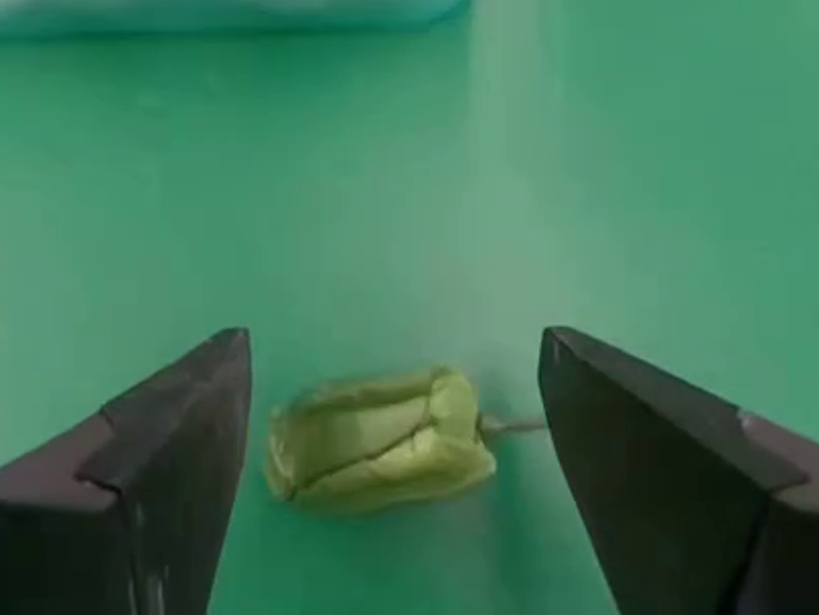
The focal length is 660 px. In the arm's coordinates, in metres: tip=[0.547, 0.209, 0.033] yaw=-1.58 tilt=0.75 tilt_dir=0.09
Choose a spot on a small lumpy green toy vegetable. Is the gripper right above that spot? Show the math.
Small lumpy green toy vegetable: at (380, 437)
Spot straight below the gripper: (394, 377)
Gap right in the image ≈ -0.003 m
Gap up in the image ≈ -0.011 m
Image right, in the arm's axes = (cos(yaw), sin(yaw)) = (cos(-1.58), sin(-1.58)) = (-0.009, -1.000)
Image up, in the arm's axes = (-sin(yaw), cos(yaw)) = (1.000, -0.009)
Move = gap right × image right + gap up × image up = -0.003 × (-0.009, -1.000) + (-0.011) × (1.000, -0.009) = (-0.011, 0.003) m
Goal = tip + move = (0.547, 0.209) + (-0.011, 0.003) = (0.536, 0.212) m
Distance to move = √((-0.011)² + 0.003²) = 0.011 m
Lined up (within 0.02 m)? 0.011 < 0.02, so yes
